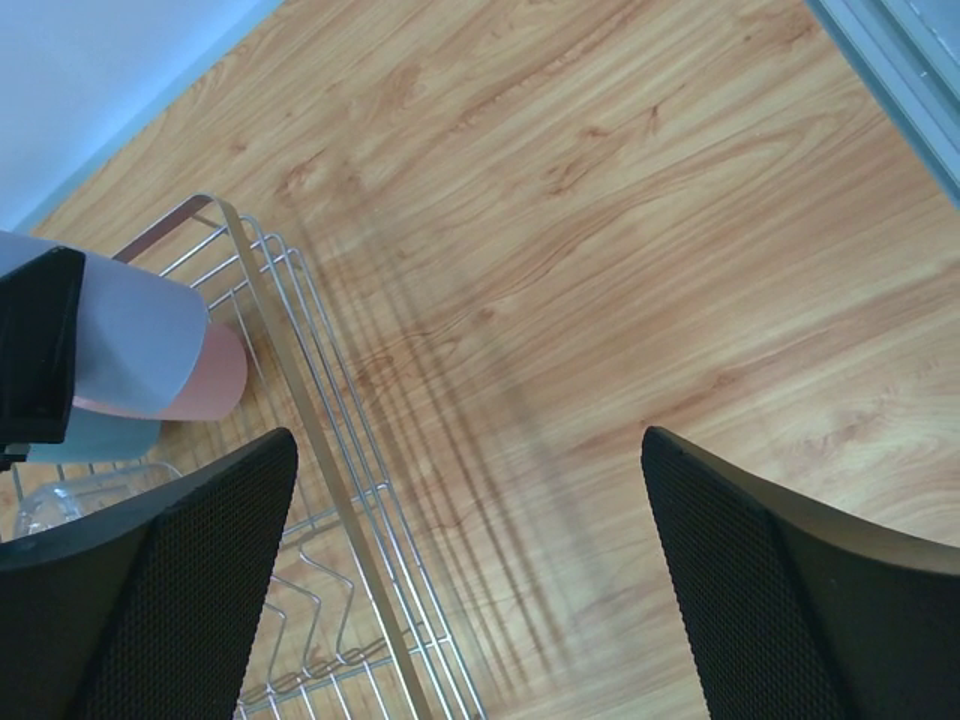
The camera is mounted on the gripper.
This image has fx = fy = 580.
I need the distance between the fingertips and the dish rack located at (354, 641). Reply in plain English. Answer: The fingertips are 35.0 centimeters from the dish rack.
Am I, at my fingertips, closer than 10 centimeters to the pink cup? Answer: no
